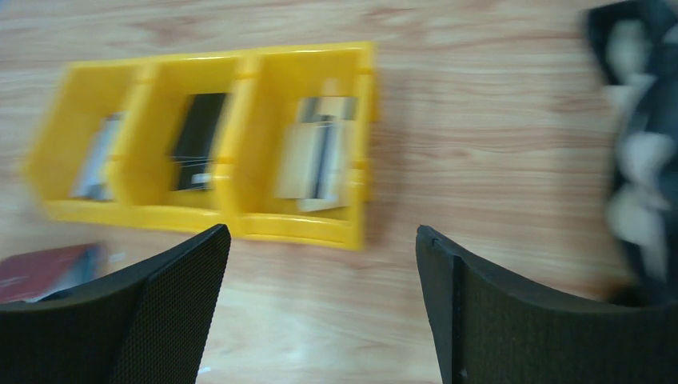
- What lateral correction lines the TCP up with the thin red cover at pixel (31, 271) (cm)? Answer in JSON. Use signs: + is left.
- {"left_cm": 31.6}
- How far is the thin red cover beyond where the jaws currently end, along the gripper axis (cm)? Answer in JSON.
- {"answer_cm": 8.5}
